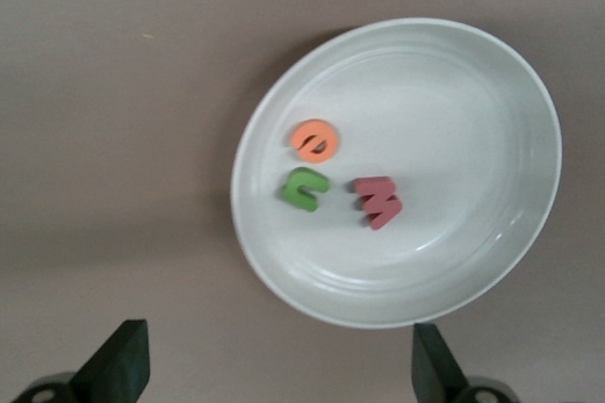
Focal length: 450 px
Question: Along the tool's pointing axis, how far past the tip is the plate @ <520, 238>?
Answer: 12.8 cm

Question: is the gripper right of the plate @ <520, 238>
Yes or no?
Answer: no

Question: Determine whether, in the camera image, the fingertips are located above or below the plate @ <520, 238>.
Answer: below

